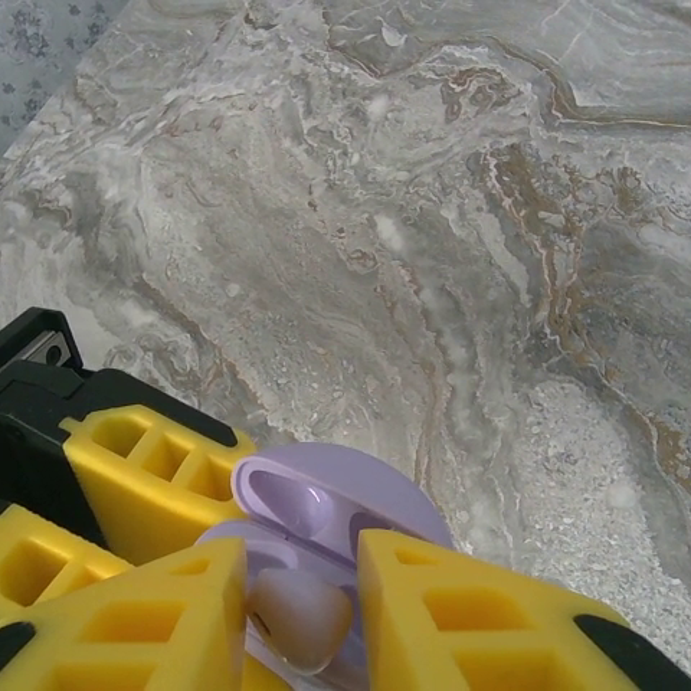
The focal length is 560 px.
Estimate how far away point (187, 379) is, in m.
0.382
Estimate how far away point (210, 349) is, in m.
0.385
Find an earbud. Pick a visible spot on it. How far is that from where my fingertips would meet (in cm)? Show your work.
Where the fingertips would meet: at (301, 559), depth ≈ 9.3 cm
Earbud: at (301, 615), depth ≈ 9.8 cm
Ahead = object depth − fingertip depth = 9.8 − 9.3 = 0.5 cm
Right of the fingertips ≈ 0.0 cm
Down from the fingertips ≈ 1.2 cm
Total distance = √(ahead² + right² + down²) = √(0.5² + 0.0² + 1.2²) = 1.3 cm
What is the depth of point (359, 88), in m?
0.426
